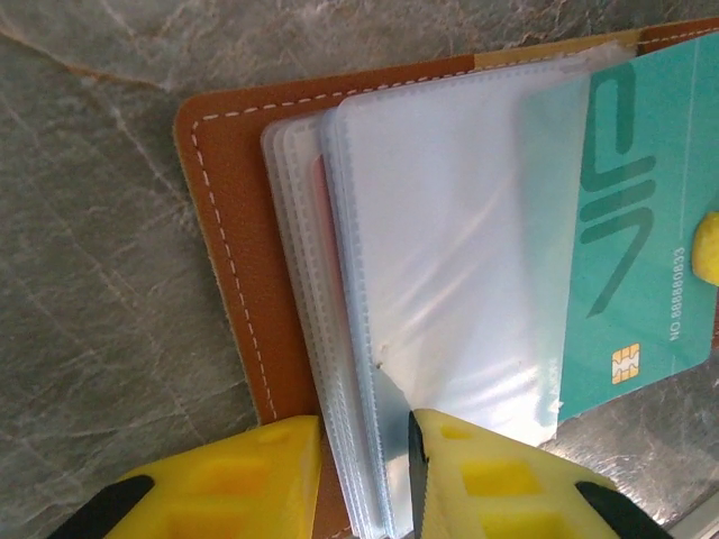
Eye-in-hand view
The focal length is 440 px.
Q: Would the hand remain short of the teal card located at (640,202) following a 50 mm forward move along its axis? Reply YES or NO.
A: NO
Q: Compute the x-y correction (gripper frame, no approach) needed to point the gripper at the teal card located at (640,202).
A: Shift 6.2 cm right and 4.3 cm up.
